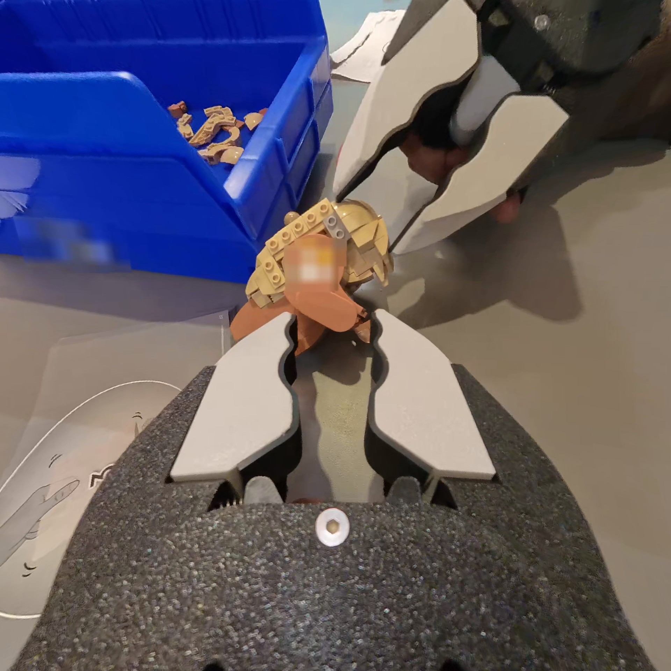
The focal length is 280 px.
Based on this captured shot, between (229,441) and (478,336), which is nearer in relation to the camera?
(229,441)

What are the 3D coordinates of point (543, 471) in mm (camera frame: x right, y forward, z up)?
(46, 62, -30)

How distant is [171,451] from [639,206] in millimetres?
338

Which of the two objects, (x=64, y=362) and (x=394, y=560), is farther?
(x=64, y=362)

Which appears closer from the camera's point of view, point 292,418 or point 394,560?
point 394,560

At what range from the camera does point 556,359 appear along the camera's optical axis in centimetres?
16.8

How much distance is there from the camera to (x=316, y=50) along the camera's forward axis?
216mm

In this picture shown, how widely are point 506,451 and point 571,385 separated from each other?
13.4 centimetres

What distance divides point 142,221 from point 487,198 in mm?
185

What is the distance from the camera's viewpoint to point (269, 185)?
6.59 inches

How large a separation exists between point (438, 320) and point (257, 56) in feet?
0.89

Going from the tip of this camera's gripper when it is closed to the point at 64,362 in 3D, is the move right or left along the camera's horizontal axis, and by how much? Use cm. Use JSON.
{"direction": "left", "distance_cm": 18.6}

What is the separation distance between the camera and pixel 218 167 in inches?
9.44

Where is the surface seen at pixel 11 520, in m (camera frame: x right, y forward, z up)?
(-0.157, 0.136, -0.090)

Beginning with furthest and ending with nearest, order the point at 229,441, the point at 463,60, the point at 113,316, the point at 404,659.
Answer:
the point at 113,316
the point at 463,60
the point at 229,441
the point at 404,659

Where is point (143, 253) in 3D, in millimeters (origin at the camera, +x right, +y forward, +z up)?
(-135, 198, 57)

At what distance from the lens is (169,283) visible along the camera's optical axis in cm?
22.1

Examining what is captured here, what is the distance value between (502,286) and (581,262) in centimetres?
6.0

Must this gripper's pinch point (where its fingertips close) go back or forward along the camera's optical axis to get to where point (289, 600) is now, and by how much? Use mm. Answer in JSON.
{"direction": "back", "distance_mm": 102}

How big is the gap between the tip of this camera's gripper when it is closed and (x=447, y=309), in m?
0.09

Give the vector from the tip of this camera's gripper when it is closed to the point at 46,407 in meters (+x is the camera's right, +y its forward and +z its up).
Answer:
(-0.182, 0.034, -0.055)

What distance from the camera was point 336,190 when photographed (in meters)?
0.14

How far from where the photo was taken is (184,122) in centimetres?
26.9

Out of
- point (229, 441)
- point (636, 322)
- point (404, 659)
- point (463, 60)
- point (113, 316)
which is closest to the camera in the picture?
point (404, 659)

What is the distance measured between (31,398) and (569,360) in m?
0.34

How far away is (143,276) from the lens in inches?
8.91

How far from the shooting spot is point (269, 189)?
0.556ft
